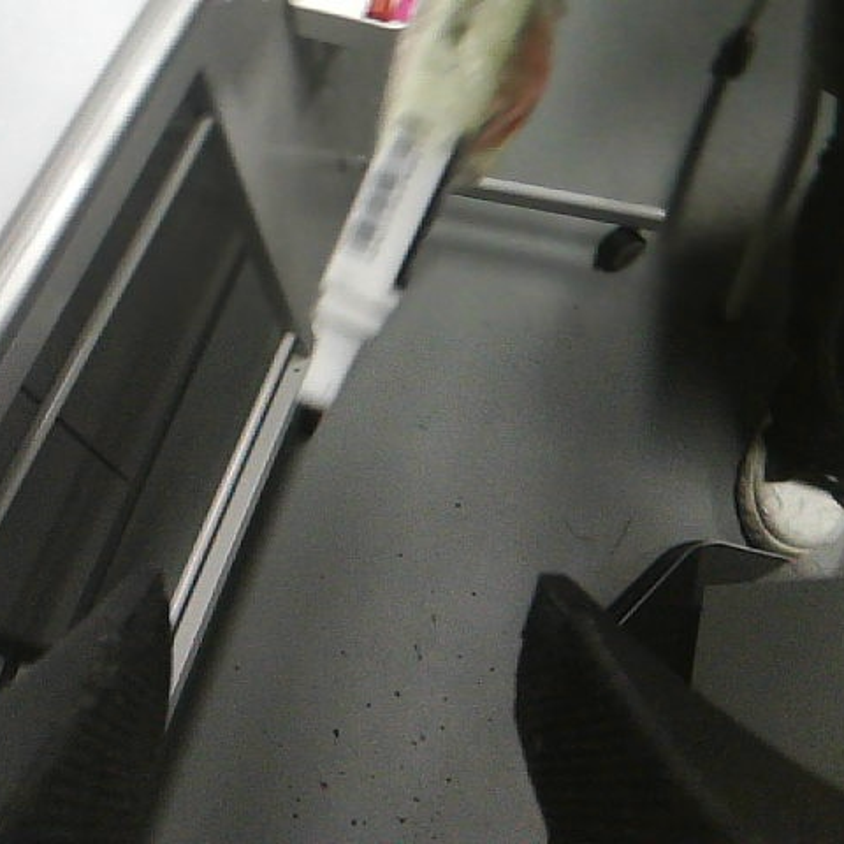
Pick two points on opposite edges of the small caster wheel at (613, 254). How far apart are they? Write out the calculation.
Physical size ≈ 7.2 cm
Edge pixels: (599, 268), (637, 231)
Size in the image = √((637 − 599)² + (268 − 231)²) = 53 px
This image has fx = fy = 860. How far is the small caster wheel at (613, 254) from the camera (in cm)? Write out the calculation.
Distance = focal length × physical size / size in the image = 860 × 7.2 / 53 = 116.8 cm
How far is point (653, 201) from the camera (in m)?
1.222
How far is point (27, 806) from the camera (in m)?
0.065
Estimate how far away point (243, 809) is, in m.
0.968
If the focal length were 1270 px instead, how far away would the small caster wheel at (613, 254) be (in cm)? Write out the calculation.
Distance = focal length × physical size / size in the image = 1270 × 7.2 / 53 = 172.5 cm
